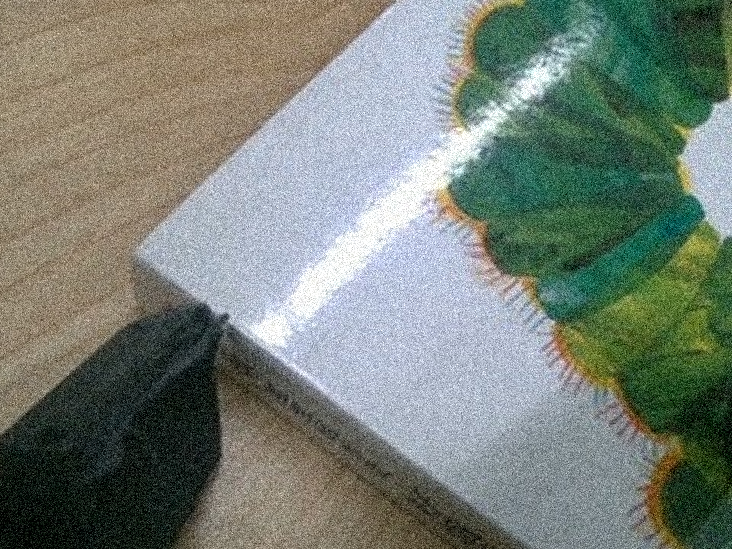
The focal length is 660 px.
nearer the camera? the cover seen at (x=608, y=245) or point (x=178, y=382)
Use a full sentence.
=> In the comparison between the cover seen at (x=608, y=245) and point (x=178, y=382), the closer to the camera is point (x=178, y=382).
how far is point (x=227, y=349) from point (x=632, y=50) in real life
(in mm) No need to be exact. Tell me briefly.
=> Straight-line distance, point (x=632, y=50) to point (x=227, y=349): 99 millimetres.
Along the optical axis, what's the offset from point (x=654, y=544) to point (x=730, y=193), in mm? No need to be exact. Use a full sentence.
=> Along the optical axis, point (x=730, y=193) is offset behind point (x=654, y=544) by 23 millimetres.
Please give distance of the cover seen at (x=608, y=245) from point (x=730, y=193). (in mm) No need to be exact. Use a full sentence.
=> The cover seen at (x=608, y=245) and point (x=730, y=193) are 26 millimetres apart.
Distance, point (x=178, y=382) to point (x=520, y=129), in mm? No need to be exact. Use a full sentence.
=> Measured in 3D, the distance from point (x=178, y=382) to point (x=520, y=129) is 73 millimetres.
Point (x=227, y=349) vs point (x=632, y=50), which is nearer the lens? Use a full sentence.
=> Point (x=227, y=349) and point (x=632, y=50) differ in depth, and the closer of them is point (x=227, y=349).
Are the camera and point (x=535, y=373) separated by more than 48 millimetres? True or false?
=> true
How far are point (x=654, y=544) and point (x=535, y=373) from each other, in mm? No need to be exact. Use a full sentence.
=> The real-world distance between point (x=654, y=544) and point (x=535, y=373) is approximately 31 millimetres.
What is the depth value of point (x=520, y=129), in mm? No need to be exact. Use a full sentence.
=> Point (x=520, y=129) lies at roughly 116 millimetres from the camera.
